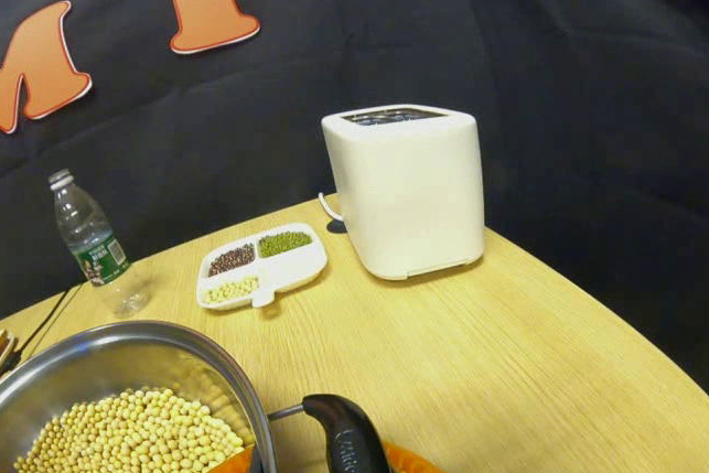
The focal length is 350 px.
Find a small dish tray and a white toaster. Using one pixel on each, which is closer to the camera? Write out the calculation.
Small dish tray: pixel (289, 269), depth ≈ 39.8 cm
White toaster: pixel (407, 164), depth ≈ 26.0 cm
Comparison: 26.0 < 39.8
Closer: white toaster
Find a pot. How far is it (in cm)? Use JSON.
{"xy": [122, 355], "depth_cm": 23.7}
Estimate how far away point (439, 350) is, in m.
0.255
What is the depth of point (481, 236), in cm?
30.4
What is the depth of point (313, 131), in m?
0.640
